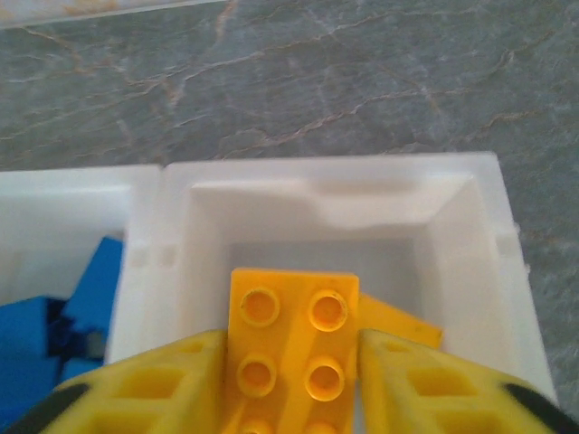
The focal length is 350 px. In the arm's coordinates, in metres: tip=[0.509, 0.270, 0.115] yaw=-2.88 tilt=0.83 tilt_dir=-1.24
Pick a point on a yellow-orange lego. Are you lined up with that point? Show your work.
Yellow-orange lego: at (289, 348)
Going straight down, the gripper lands at: (294, 346)
Gap right in the picture ≈ 0.000 m
Gap up in the picture ≈ -0.001 m
Picture right, in the arm's axes = (cos(yaw), sin(yaw)) = (cos(-2.88), sin(-2.88)) = (-0.966, -0.259)
Picture up, in the arm's axes = (-sin(yaw), cos(yaw)) = (0.259, -0.966)
Move = gap right · picture right + gap up · picture up = 0.000 · (-0.966, -0.259) + (-0.001) · (0.259, -0.966) = (0.000, 0.001) m
Goal = tip + move = (0.509, 0.270) + (0.000, 0.001) = (0.509, 0.271) m
Distance to move = √(0.000² + 0.001²) = 0.001 m
Lined up (within 0.02 m)? 0.001 < 0.02, so yes
